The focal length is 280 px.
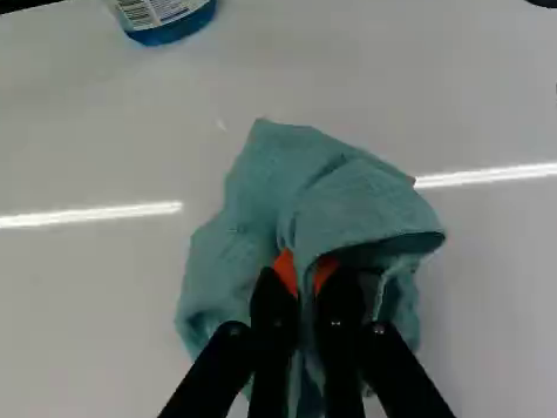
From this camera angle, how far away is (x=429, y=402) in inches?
3.51

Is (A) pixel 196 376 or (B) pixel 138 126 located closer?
(A) pixel 196 376

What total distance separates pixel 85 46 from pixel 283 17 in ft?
0.789

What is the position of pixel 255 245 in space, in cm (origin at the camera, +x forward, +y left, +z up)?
(18.3, 1.5, -2.4)

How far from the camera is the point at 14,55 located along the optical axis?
36.6 centimetres

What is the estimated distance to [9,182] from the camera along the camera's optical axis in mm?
299

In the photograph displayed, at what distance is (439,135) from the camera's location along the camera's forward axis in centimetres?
24.8

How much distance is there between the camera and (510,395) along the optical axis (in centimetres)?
17.0

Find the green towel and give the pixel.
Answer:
(257,194)

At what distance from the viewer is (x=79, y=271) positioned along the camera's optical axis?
0.830ft

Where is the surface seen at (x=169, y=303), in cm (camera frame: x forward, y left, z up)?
(23.1, 8.6, -7.5)

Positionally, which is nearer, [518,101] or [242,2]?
[518,101]

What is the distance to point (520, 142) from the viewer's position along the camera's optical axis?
23.3cm

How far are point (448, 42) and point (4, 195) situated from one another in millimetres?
479

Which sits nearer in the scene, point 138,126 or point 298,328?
point 298,328

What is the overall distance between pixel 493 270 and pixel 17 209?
425mm

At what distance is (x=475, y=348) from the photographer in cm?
18.5

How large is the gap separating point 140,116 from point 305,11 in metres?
0.222
